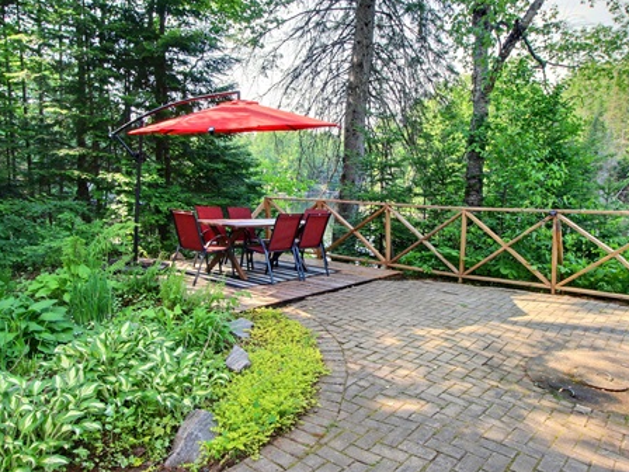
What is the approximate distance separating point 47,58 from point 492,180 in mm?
8109

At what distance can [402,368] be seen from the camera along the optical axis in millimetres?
2954

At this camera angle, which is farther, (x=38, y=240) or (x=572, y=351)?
(x=38, y=240)

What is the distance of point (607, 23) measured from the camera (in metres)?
6.85

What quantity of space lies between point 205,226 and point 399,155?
3.65 metres

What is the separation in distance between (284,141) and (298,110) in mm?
1110

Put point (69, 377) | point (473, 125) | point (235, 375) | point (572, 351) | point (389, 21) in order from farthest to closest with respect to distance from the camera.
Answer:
point (389, 21) > point (473, 125) > point (572, 351) > point (235, 375) > point (69, 377)

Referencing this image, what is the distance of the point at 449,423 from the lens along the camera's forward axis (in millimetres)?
2278

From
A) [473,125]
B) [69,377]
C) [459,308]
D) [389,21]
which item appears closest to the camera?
[69,377]

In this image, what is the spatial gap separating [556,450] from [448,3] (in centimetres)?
753

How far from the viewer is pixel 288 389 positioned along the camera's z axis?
2478 mm

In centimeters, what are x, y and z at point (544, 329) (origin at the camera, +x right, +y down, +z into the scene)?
(205, 84, 390)

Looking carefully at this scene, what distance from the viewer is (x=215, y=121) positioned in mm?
4642

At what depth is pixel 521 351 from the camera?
3338 millimetres

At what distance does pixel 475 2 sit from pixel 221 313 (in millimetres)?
5654

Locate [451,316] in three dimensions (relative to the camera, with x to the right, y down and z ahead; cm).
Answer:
(132, 78, 422)

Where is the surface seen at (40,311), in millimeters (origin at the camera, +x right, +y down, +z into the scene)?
(-1731, 476, 2833)

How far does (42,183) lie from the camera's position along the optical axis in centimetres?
843

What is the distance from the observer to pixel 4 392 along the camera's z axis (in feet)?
6.27

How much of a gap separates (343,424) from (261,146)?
11.5m

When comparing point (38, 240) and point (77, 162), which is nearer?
point (38, 240)

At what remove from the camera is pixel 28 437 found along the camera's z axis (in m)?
1.76

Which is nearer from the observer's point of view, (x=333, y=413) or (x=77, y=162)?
(x=333, y=413)
